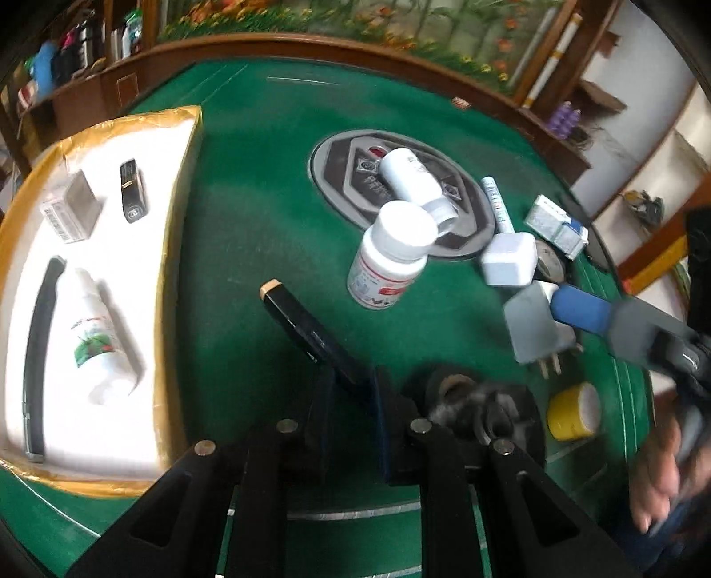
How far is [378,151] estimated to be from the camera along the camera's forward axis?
250 mm

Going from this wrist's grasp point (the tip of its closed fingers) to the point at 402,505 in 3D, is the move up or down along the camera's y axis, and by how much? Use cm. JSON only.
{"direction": "down", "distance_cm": 7.0}

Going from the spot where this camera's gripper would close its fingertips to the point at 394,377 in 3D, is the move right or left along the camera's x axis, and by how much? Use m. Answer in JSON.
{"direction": "right", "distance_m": 0.023}

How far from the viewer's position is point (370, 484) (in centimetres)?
11.3

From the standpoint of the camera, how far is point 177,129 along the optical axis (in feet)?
0.574

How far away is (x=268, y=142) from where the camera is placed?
21.9 cm

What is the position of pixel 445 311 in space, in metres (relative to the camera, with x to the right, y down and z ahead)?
(0.061, 0.007, 0.173)

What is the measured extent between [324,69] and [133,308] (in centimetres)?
52.3

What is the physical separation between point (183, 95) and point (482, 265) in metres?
0.441

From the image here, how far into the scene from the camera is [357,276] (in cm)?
14.9

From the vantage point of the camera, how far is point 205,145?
202 millimetres

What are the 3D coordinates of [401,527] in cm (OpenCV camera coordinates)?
(2.5, 11.7, 10.3)

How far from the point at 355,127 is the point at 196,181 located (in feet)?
0.615

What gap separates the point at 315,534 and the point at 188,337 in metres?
0.118

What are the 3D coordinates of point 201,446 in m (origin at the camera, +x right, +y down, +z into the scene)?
(-0.045, 0.043, 0.063)

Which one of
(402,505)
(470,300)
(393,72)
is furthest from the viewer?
(393,72)

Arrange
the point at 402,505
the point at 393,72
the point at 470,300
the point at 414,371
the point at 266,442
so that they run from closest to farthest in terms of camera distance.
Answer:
the point at 266,442, the point at 402,505, the point at 414,371, the point at 470,300, the point at 393,72

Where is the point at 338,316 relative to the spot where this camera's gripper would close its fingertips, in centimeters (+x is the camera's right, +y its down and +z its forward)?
(-0.8, -2.6, 2.2)

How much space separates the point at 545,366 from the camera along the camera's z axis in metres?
0.174

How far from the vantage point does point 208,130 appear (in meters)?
0.215

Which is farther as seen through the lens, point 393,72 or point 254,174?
point 393,72

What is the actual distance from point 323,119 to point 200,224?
20.1 centimetres

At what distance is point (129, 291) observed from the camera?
12.2 centimetres

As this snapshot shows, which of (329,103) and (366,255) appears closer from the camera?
(366,255)

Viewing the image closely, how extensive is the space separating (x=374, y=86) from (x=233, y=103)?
26.1cm

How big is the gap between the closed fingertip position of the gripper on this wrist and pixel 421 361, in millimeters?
45

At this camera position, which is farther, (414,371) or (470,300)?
(470,300)
